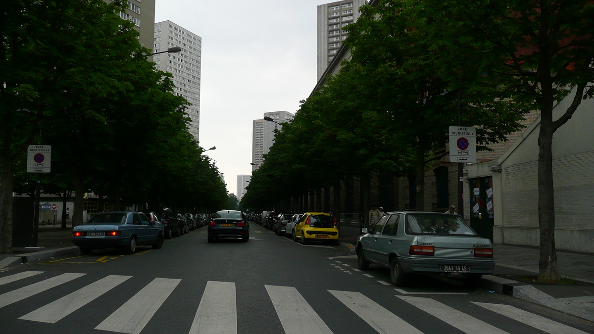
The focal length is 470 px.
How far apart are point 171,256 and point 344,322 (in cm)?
1012

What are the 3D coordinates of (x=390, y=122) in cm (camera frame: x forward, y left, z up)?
(1511, -298, 141)

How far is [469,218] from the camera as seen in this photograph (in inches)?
916

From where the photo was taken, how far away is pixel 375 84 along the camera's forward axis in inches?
559

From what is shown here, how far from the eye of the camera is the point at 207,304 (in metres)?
7.06

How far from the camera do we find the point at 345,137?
20.4 m

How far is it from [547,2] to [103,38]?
39.6 feet

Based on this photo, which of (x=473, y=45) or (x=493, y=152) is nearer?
(x=473, y=45)

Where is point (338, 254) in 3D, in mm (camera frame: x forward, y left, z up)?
(17141, -1515, -3155)

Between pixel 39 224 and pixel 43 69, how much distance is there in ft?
143

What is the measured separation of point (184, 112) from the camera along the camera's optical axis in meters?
29.5

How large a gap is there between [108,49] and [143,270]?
26.9 ft

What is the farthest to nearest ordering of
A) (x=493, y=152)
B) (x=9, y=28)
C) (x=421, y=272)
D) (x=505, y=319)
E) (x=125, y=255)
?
(x=493, y=152) → (x=125, y=255) → (x=9, y=28) → (x=421, y=272) → (x=505, y=319)

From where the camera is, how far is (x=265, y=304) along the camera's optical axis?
23.5 ft

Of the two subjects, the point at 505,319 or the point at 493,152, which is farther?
the point at 493,152

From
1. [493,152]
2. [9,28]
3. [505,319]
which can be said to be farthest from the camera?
[493,152]

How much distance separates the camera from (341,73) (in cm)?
2191

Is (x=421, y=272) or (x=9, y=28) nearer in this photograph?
(x=421, y=272)

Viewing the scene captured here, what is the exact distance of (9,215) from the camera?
1404 centimetres

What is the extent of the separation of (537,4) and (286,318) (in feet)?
27.3

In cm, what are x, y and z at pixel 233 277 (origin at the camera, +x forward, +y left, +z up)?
(998, 134, -234)

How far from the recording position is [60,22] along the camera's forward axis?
13.0m

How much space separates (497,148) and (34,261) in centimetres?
2362
